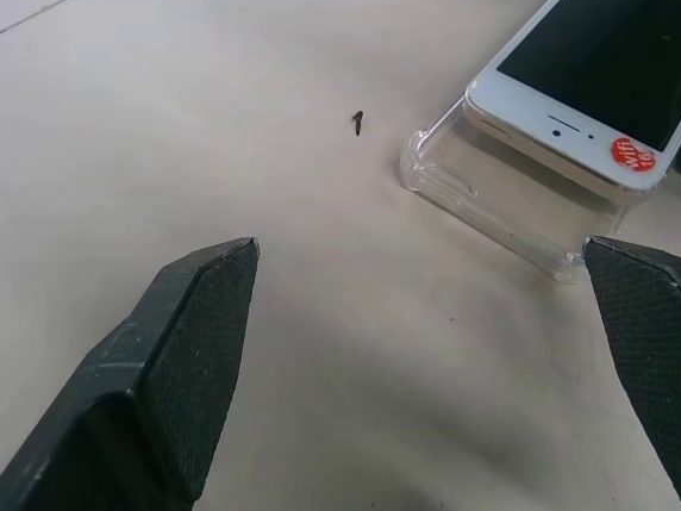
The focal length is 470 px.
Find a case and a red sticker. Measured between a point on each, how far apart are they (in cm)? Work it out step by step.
Case: pixel (512, 198), depth ≈ 13.4 cm
Red sticker: pixel (636, 159), depth ≈ 12.4 cm
Offset in the image plane ≈ 3.2 cm
Depth offset = 13.4 - 12.4 = 1.0 cm
Distance = √(offset in the image plane² + depth offset²) = √(3.2² + 1.0²) = 3.4 cm
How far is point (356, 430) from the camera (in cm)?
9.9
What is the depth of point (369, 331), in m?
0.11
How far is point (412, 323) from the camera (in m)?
0.12
